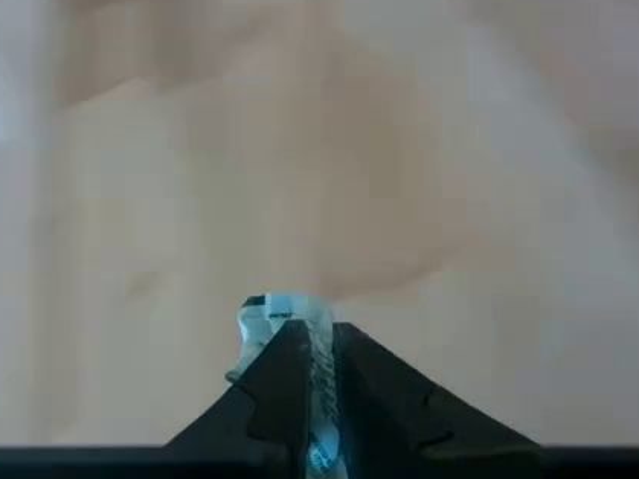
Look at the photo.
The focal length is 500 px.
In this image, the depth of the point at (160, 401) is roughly 150 millimeters.
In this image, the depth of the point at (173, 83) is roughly 227 millimeters.
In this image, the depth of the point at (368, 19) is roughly 215 millimeters.
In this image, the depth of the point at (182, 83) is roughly 225 millimeters.
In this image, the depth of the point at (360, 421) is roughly 78 millimeters.
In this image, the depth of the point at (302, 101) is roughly 201 millimeters.
